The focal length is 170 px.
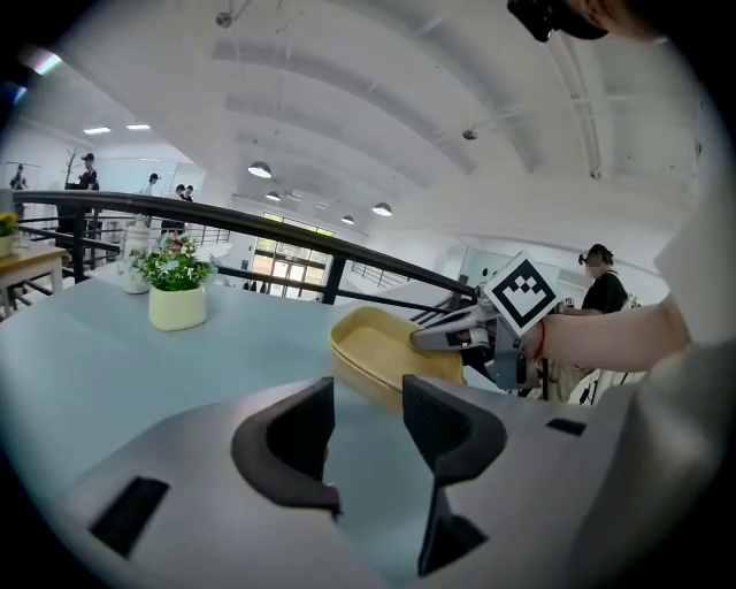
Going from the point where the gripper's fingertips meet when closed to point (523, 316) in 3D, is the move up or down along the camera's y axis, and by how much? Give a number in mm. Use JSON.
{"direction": "up", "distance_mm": 30}

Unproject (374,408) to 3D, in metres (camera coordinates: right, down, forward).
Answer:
(0.010, 0.188, 0.251)

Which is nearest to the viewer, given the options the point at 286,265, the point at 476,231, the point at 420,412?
the point at 420,412

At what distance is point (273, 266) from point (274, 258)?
29.5 cm

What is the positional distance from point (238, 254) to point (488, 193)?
7.510 m

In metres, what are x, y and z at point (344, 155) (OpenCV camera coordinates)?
(-0.597, -3.453, 3.648)

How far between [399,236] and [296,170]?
3.793m

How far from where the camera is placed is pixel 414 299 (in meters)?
2.752

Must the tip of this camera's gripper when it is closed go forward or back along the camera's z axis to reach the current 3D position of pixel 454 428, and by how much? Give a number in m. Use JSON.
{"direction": "back", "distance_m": 0.057}

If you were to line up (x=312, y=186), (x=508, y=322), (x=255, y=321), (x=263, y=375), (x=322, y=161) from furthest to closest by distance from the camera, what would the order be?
(x=312, y=186)
(x=322, y=161)
(x=255, y=321)
(x=263, y=375)
(x=508, y=322)

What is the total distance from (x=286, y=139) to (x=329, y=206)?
8.957ft

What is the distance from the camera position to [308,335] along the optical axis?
0.413 meters

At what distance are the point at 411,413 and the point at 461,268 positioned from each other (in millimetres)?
5607

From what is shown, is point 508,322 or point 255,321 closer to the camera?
point 508,322

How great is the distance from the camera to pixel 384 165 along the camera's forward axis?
3.747 metres

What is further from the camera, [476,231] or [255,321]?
[476,231]

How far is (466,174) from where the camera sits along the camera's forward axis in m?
3.257

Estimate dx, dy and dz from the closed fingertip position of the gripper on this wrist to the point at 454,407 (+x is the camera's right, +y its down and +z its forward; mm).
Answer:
(25, -10, -55)

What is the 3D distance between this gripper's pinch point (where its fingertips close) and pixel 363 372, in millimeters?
87

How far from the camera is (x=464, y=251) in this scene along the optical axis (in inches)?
190.29

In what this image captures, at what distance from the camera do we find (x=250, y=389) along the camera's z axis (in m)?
0.204

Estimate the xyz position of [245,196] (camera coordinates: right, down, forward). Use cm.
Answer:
(-422.9, -336.8, 477.6)

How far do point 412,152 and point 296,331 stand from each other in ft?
14.379

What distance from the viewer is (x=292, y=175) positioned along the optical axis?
446.8 centimetres

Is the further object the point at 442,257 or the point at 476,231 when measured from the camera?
the point at 442,257

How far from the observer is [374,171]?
4.092m

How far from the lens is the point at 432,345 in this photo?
224mm
